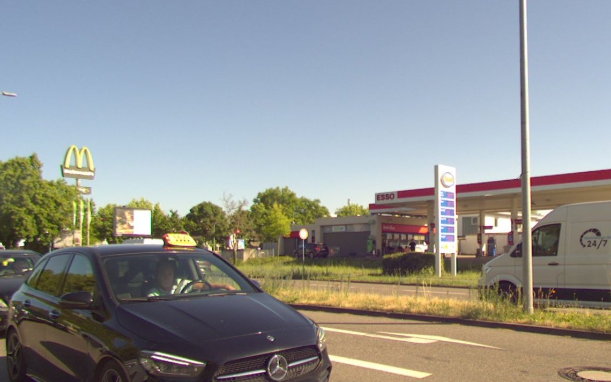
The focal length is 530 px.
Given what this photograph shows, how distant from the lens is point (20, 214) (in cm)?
8661

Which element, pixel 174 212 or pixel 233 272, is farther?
pixel 174 212

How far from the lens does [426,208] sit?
49.4 meters

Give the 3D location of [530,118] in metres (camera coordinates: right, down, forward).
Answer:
(4.17, -1.33, 9.60)

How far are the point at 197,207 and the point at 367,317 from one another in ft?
220

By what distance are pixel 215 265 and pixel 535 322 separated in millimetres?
5748

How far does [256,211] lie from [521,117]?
71305mm

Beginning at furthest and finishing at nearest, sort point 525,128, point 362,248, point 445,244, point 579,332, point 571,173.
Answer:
point 362,248
point 571,173
point 445,244
point 525,128
point 579,332

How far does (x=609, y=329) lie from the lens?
7.64 meters

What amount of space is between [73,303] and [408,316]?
7.03 meters

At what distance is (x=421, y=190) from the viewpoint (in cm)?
4185

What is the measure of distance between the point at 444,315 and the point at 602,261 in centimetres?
359

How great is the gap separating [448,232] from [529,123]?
22.0 metres

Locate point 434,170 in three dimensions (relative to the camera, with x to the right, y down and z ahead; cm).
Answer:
(757, -119, 3071)

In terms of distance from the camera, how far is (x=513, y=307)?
939 centimetres

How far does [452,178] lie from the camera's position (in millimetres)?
31325

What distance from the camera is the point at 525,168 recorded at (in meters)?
9.39

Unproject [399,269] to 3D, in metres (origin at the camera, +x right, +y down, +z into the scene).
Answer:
(5.75, 4.62, 31.93)

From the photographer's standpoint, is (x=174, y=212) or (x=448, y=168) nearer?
(x=448, y=168)

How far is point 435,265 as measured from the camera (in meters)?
30.1

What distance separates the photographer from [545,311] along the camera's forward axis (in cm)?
916

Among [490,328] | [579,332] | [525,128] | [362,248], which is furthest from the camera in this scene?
[362,248]
